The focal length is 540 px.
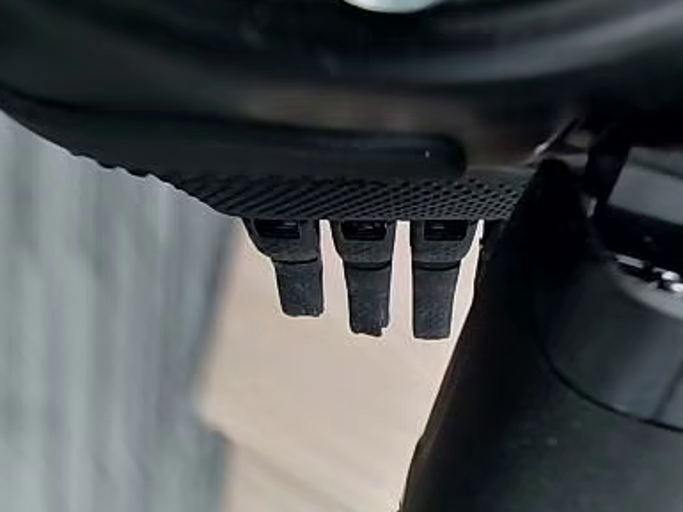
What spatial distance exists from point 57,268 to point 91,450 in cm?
23.8

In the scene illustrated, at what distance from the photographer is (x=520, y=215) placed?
62 mm

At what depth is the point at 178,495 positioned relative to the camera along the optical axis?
803 millimetres

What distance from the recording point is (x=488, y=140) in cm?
6.1

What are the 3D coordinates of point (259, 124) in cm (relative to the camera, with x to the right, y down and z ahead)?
(-0.9, -1.4, 6.3)

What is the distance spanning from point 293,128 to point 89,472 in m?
0.776

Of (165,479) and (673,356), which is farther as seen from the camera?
(165,479)

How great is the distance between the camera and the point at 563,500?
0.058 meters

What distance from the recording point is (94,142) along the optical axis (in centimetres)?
7.0

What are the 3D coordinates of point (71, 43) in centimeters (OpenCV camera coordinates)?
(-2.6, -2.0, 5.8)

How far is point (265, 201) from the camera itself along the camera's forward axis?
9.5 centimetres

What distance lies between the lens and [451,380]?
69mm

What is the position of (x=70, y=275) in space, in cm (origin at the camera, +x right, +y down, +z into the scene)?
(-30.5, 2.6, 66.0)

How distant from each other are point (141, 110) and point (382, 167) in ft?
0.089

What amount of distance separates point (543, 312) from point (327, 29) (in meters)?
0.035

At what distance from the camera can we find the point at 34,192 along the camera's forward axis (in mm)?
621

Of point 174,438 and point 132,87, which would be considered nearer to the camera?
point 132,87

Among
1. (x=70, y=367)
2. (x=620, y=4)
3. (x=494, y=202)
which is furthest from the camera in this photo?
(x=70, y=367)

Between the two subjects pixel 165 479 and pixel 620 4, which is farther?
pixel 165 479

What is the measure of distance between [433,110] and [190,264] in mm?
731

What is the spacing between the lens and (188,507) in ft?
2.678

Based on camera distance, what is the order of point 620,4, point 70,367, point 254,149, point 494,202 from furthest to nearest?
point 70,367, point 494,202, point 254,149, point 620,4

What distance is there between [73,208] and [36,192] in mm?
38
